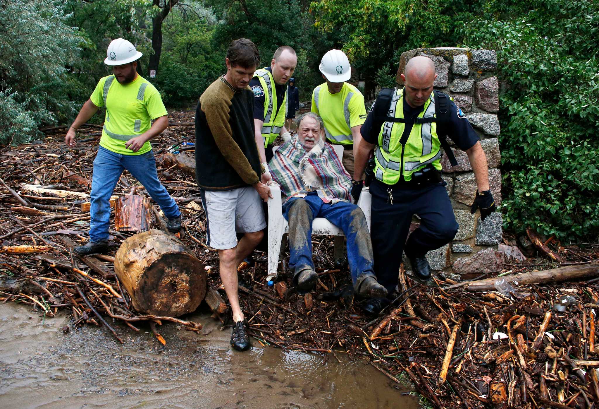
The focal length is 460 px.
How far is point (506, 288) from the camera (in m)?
4.53
